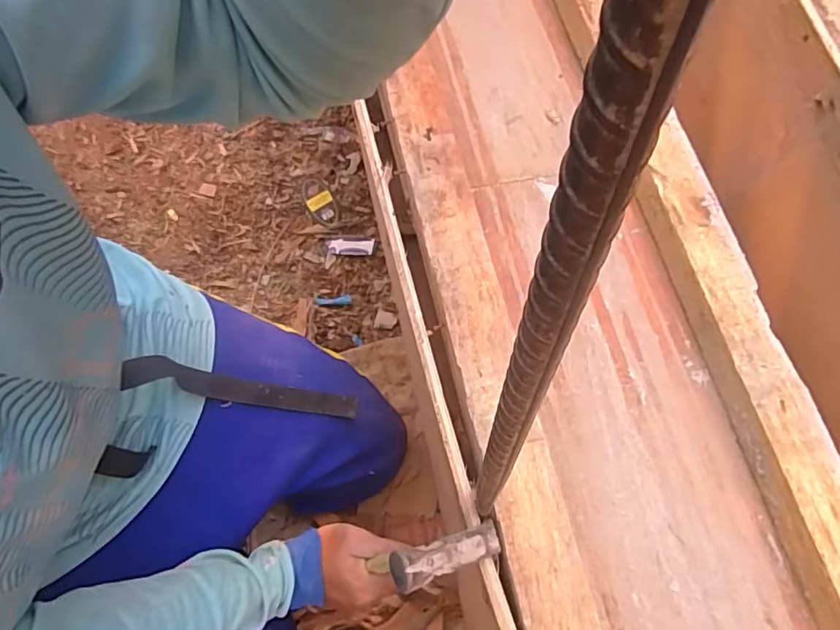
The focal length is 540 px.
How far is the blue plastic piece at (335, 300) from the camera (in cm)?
83.1
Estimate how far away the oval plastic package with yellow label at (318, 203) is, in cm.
88.8
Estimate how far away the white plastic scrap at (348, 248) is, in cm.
86.3
